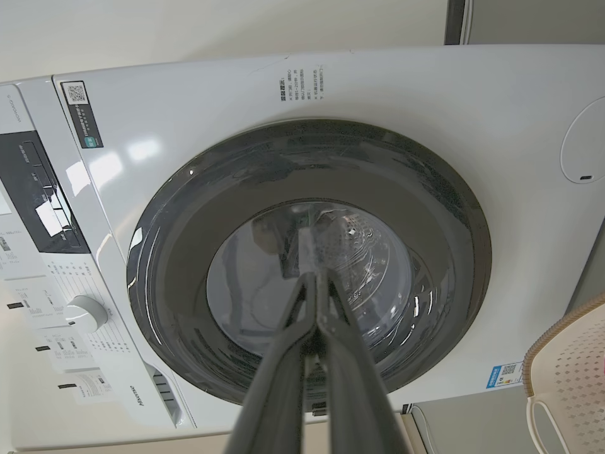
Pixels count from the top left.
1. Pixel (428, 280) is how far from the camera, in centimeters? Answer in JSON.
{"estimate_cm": 41.0}
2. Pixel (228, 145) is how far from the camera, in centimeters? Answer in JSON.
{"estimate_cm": 29.8}
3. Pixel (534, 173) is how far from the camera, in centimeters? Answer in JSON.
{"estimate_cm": 35.5}
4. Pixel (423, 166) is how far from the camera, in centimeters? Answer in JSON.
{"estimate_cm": 32.0}
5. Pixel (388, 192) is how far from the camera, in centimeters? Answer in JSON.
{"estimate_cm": 33.2}
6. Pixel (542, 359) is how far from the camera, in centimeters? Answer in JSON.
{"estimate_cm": 41.3}
